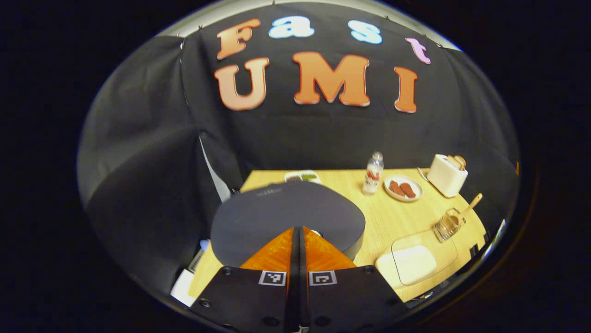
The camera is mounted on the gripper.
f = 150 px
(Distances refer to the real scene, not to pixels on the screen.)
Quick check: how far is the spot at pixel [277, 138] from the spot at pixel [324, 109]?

29.2 centimetres

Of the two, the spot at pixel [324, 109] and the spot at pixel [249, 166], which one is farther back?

the spot at pixel [249, 166]

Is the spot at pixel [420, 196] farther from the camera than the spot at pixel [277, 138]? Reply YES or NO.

NO

